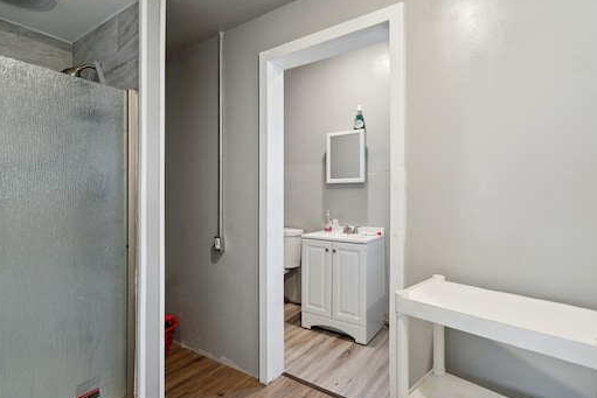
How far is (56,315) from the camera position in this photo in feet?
4.11

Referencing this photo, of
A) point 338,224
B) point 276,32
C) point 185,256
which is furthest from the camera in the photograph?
point 338,224

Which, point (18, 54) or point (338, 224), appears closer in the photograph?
point (18, 54)

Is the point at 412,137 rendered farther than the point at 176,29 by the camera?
No

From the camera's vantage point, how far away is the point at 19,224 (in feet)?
3.76

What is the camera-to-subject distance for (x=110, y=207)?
1436 mm

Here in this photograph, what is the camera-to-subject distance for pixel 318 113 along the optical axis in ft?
9.94

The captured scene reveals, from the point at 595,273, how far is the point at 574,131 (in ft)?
1.55

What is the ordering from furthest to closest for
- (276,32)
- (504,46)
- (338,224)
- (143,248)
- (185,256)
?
(338,224) > (185,256) > (276,32) > (143,248) > (504,46)

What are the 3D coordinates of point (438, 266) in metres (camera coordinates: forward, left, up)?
(1.30, -0.59, -0.28)

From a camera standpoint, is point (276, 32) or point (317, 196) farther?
point (317, 196)

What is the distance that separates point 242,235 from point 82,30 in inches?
62.7

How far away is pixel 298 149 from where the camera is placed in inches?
125

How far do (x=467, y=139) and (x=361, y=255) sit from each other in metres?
1.29

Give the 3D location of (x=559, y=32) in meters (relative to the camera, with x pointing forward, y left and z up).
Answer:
(1.07, -0.89, 0.57)

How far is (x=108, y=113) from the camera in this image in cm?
142

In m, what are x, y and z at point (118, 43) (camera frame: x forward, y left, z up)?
(1.63, 0.98, 0.84)

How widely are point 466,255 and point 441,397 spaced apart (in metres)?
0.53

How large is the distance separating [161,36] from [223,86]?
505 mm

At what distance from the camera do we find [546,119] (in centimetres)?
109

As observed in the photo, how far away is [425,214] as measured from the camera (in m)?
1.33

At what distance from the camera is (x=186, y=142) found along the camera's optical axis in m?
2.25

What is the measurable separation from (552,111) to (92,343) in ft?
6.77
